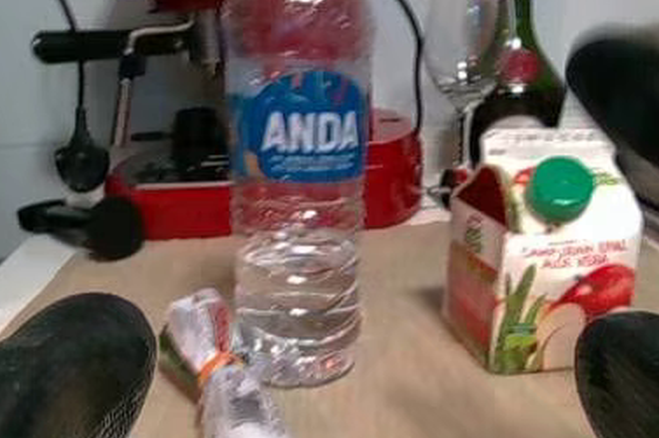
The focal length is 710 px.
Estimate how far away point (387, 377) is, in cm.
33.9
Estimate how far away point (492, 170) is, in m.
0.328
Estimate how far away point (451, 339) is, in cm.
37.2
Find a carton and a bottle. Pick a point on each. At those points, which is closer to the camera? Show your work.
Carton: pixel (534, 274), depth ≈ 31.6 cm
Bottle: pixel (296, 23), depth ≈ 27.8 cm
Depths: 27.8 < 31.6
Answer: bottle
